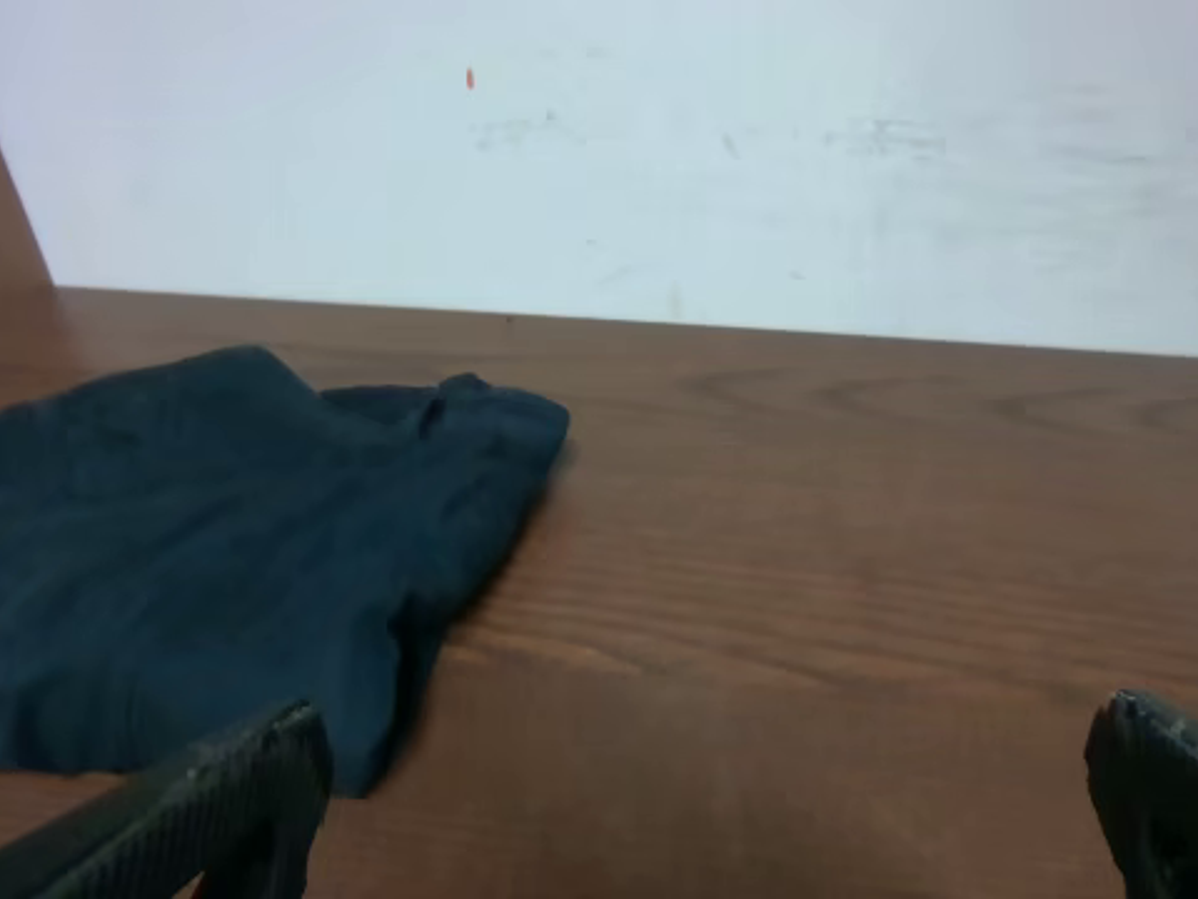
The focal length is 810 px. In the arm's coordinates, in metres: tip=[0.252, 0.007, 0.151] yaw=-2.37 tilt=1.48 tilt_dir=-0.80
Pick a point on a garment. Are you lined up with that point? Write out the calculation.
Garment: at (210, 538)
Spot straight below the gripper: below the picture
Error right in the picture ≈ -0.179 m
Error up in the picture ≈ 0.173 m
Picture right, in the arm's axes = (cos(yaw), sin(yaw)) = (cos(-2.37), sin(-2.37)) = (-0.717, -0.697)
Picture up, in the arm's axes = (-sin(yaw), cos(yaw)) = (0.697, -0.717)
Move = error right × picture right + error up × picture up = -0.179 × (-0.717, -0.697) + 0.173 × (0.697, -0.717) = (0.249, 0.001) m
Target = tip + move = (0.252, 0.007) + (0.249, 0.001) = (0.501, 0.008) m
Length of the move = √(0.249² + 0.001²) = 0.249 m
Lined up (within 0.02 m)? 0.249 ≥ 0.02, so no
